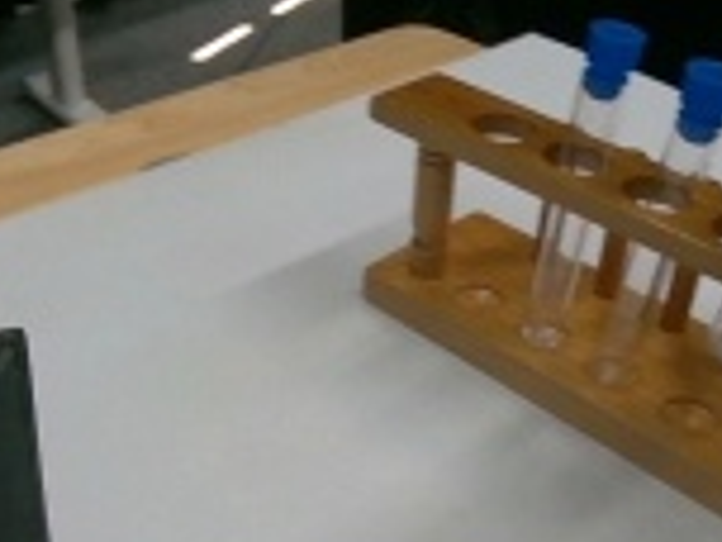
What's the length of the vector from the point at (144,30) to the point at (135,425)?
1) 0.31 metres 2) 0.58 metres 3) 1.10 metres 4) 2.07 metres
4) 2.07 metres
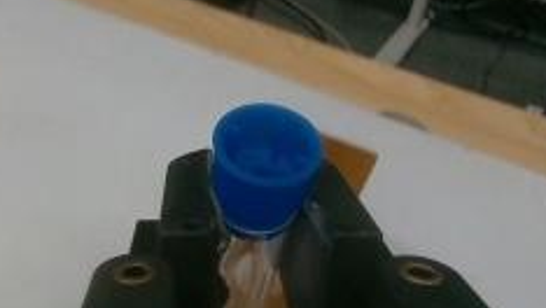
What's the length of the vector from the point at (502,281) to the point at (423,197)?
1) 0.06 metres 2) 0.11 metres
1) 0.06 metres
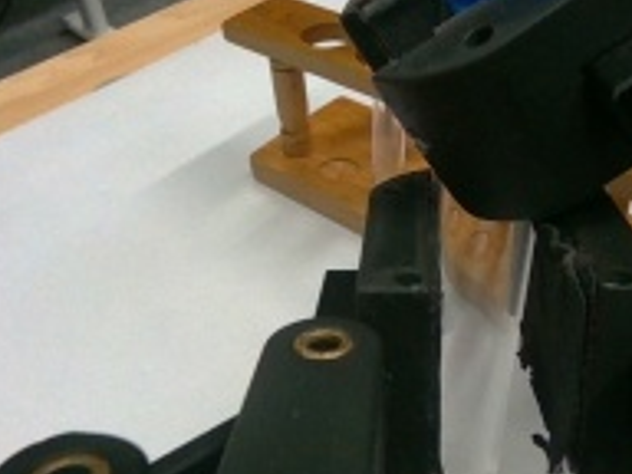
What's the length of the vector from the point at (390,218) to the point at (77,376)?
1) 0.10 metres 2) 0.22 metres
2) 0.22 metres
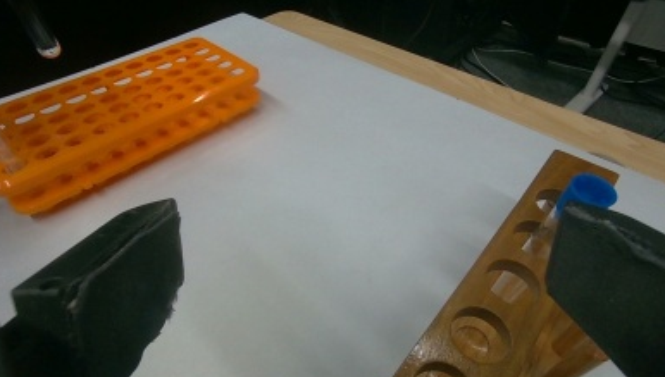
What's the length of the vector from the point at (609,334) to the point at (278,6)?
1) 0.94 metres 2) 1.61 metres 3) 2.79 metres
2) 1.61 metres
